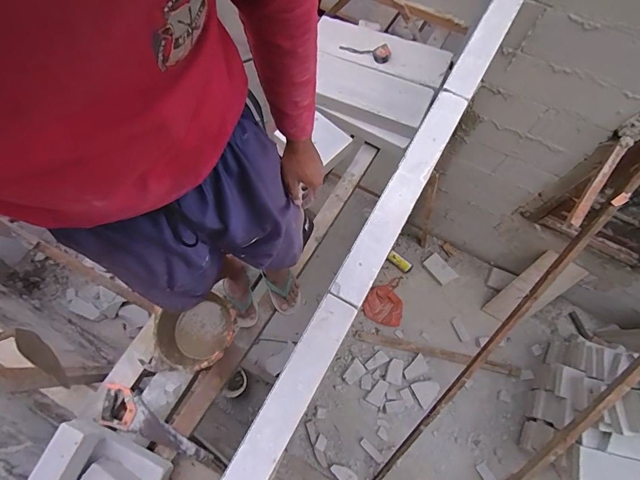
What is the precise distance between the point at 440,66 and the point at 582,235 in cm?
110.0

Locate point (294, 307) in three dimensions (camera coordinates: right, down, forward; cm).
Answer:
(-9.4, 24.4, 130.6)

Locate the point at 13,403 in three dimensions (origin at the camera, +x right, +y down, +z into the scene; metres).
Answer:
(-1.310, 0.701, 1.540)

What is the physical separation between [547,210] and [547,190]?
16.8cm

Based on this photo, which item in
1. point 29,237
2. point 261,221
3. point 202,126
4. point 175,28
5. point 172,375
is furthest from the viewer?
point 29,237

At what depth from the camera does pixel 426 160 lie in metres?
0.86

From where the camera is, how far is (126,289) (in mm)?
2525

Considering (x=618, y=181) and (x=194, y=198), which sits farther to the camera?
(x=618, y=181)

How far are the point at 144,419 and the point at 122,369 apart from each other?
0.595 feet

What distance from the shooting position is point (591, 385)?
224.2cm

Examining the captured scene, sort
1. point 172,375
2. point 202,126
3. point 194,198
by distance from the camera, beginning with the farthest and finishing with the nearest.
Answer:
point 172,375
point 194,198
point 202,126

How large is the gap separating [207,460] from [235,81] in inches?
49.13

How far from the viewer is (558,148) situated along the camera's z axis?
5.576 feet

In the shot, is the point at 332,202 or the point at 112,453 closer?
the point at 112,453

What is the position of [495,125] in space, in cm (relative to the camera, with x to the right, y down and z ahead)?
(89.1, -58.0, 182.6)

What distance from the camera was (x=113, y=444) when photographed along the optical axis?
110.8 cm

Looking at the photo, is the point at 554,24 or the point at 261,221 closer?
the point at 261,221

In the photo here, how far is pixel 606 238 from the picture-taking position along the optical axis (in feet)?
7.22

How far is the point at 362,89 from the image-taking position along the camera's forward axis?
1465 millimetres

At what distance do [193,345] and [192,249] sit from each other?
69.1 centimetres

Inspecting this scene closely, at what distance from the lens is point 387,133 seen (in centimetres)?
142.5

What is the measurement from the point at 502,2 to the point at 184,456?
5.482 ft

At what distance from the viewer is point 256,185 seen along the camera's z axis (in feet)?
1.93
